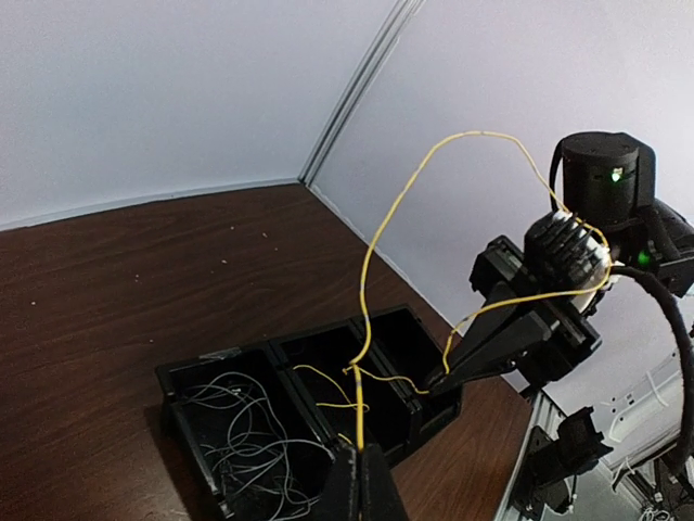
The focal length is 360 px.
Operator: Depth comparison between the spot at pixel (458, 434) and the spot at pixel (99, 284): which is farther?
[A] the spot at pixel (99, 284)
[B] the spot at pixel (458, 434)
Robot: [B]
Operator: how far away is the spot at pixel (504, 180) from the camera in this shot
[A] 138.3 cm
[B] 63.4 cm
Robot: [B]
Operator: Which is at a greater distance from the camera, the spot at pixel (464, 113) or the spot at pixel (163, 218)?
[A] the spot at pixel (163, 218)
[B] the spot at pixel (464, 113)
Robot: [B]
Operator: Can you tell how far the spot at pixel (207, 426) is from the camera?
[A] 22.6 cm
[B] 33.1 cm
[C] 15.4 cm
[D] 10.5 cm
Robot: [B]
